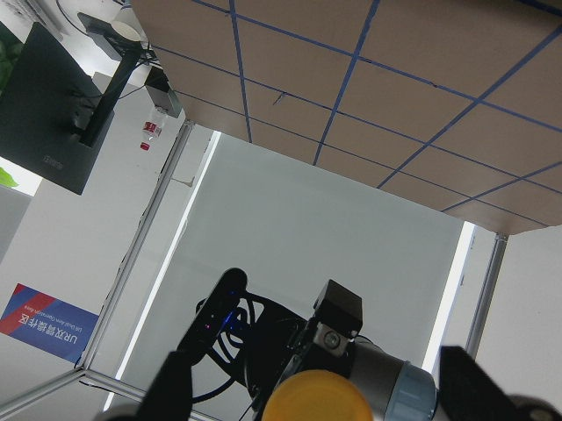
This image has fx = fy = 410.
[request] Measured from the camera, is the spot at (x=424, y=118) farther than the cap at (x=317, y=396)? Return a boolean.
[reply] True
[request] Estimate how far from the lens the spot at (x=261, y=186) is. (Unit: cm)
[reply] 248.9 centimeters
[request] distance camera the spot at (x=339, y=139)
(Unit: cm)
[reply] 115.2 centimeters
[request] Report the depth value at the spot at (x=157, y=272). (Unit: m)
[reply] 2.428 meters
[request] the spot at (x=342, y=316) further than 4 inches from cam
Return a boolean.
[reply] True
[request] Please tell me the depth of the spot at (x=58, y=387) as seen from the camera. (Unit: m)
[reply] 1.085 meters
